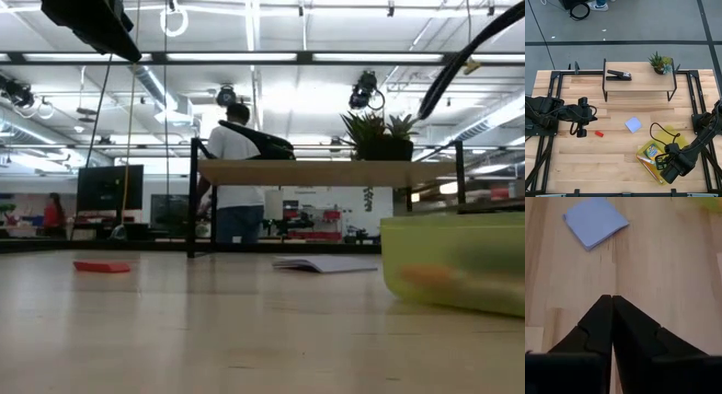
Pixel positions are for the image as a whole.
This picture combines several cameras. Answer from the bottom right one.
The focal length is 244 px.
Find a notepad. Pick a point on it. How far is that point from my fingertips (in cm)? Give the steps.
Where the fingertips would meet: pixel (615, 310), depth: about 11.0 cm
Notepad: pixel (595, 221), depth: about 36.3 cm
Ahead = object depth - fingertip depth = 36.3 - 11.0 = 25.3 cm
Right of the fingertips: about -0.7 cm
Down from the fingertips: about -8.7 cm
Distance = sqrt(ahead^2 + right^2 + down^2) = sqrt(25.3^2 + (-0.7)^2 + (-8.7)^2) = 26.8 cm
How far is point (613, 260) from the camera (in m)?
0.34
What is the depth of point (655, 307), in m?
0.31
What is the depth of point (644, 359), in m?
0.06
